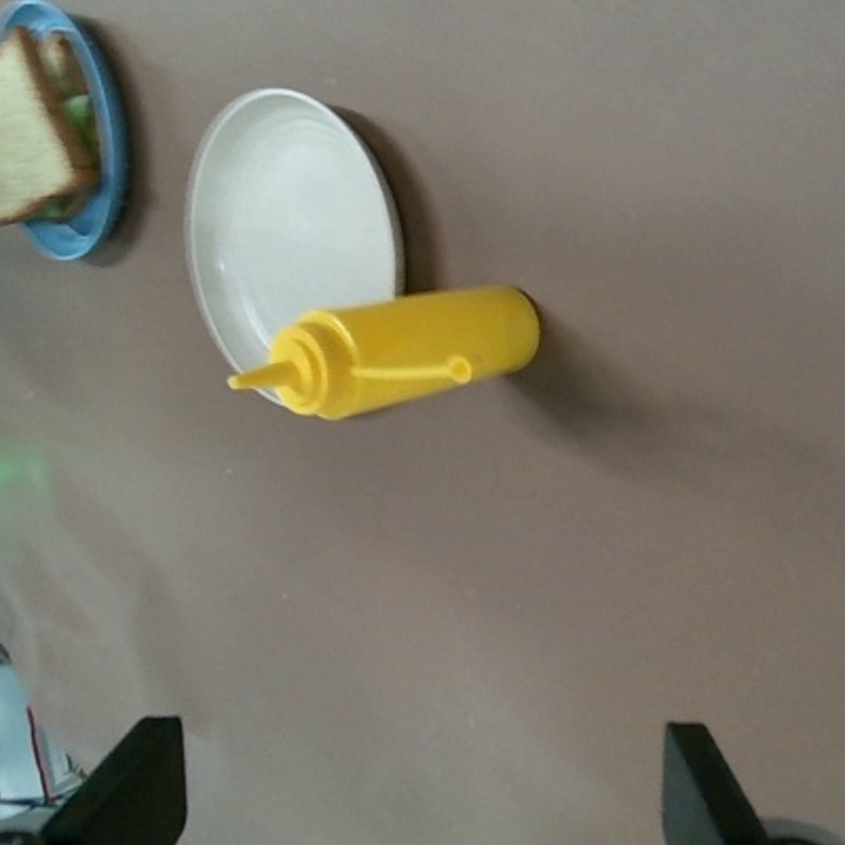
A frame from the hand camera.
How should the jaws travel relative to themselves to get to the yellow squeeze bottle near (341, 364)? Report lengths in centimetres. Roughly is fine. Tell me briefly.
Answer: Move 5 centimetres to the left, 7 centimetres up and 18 centimetres forward.
